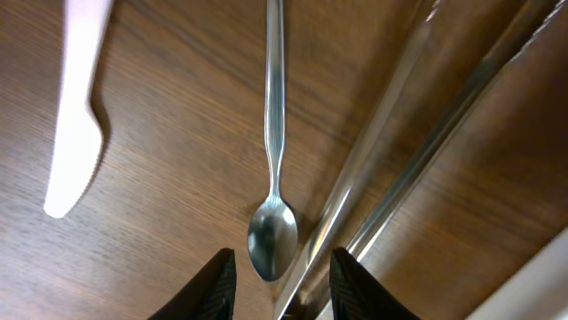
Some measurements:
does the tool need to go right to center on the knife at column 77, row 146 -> no
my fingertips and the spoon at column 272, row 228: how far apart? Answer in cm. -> 5.8 cm
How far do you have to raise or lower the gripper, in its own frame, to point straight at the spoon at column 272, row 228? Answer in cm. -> 2.7 cm down
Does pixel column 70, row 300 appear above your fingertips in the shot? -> no
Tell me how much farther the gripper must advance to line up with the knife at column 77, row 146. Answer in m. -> 0.067 m
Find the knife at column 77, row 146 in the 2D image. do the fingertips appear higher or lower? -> lower
